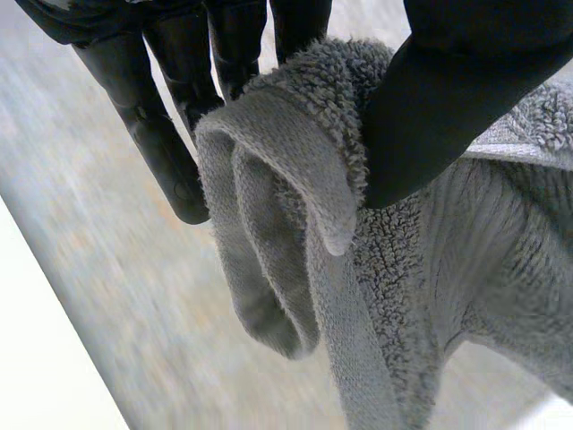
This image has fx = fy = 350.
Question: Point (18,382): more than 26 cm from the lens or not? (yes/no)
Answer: yes

